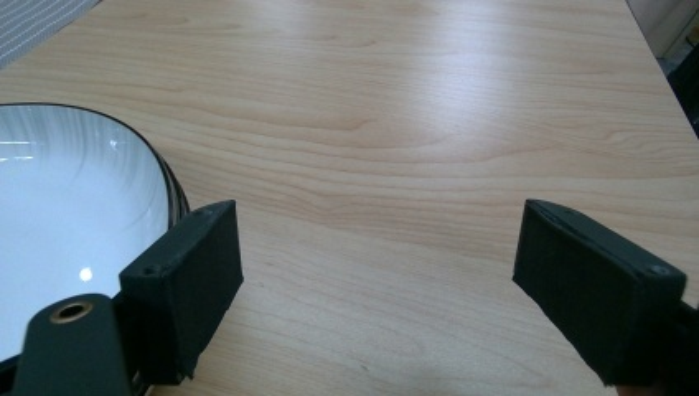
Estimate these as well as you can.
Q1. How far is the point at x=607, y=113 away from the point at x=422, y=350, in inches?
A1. About 8.0 inches apart.

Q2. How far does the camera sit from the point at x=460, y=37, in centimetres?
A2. I'd say 29.4 centimetres.

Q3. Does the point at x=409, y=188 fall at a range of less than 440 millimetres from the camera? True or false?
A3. True

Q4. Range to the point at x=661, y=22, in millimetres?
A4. Its depth is about 1409 millimetres.

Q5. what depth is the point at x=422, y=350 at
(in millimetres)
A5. Somewhere near 145 millimetres.

